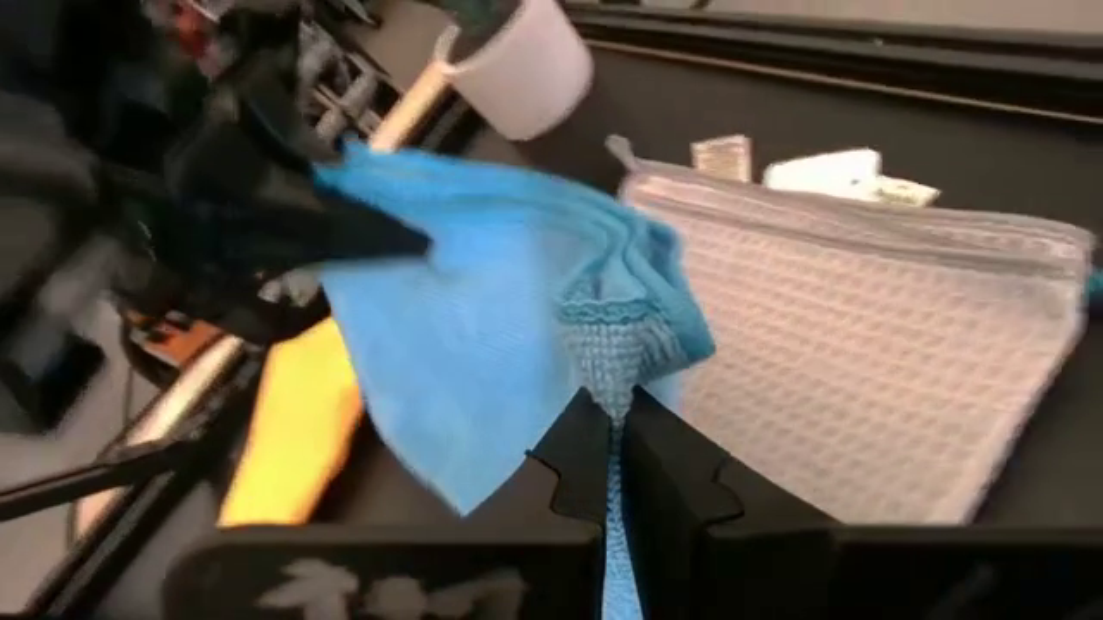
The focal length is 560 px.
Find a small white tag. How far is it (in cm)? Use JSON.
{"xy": [721, 154], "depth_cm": 27.4}
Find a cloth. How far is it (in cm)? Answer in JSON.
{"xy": [461, 402], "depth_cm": 19.2}
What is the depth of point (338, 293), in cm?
22.3
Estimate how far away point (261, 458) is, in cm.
39.1
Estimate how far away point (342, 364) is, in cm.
38.6
